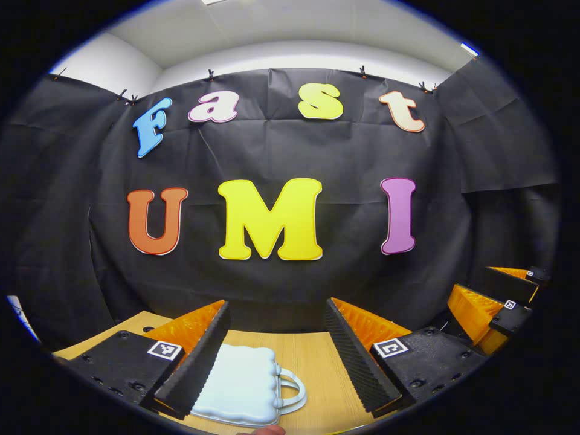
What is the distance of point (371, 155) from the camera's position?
582 millimetres

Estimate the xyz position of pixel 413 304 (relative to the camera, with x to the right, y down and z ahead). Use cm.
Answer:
(44.2, 34.1, 51.6)

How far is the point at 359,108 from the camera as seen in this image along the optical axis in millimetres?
601

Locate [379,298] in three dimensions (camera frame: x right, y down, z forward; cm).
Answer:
(30.4, 30.4, 54.5)

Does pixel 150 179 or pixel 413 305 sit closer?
pixel 413 305

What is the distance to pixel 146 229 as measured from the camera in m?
0.592

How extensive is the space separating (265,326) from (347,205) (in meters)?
0.521

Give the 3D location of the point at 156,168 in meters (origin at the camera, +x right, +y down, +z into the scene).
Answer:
(-0.526, -0.228, 0.616)

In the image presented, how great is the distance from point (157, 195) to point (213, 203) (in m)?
0.254

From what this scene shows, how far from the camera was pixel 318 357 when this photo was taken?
44.8 cm

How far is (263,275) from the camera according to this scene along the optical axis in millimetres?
562

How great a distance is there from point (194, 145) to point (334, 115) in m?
0.530

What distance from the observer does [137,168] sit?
62.3 centimetres

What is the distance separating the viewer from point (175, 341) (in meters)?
0.059

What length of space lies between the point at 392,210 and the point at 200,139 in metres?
0.730

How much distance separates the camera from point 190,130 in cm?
62.4

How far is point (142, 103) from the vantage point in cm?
66.3

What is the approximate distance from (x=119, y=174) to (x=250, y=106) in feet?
2.257

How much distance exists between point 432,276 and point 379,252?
9.81 inches
